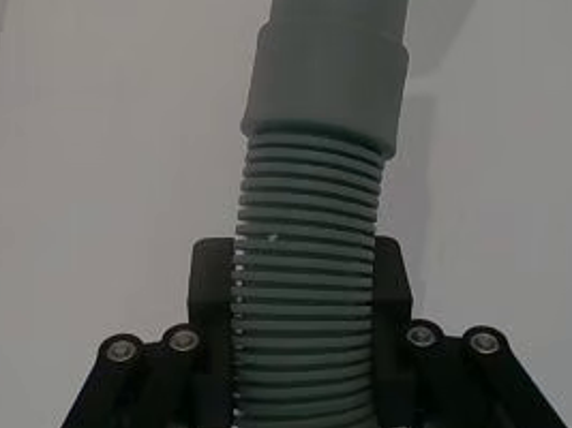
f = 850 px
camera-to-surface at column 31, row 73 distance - 37.1 centimeters
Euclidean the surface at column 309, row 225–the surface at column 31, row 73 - 25.5 centimeters
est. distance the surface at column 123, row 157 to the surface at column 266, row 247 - 17.6 centimeters
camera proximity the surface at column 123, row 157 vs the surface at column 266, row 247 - the surface at column 266, row 247
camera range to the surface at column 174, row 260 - 28.7 centimeters
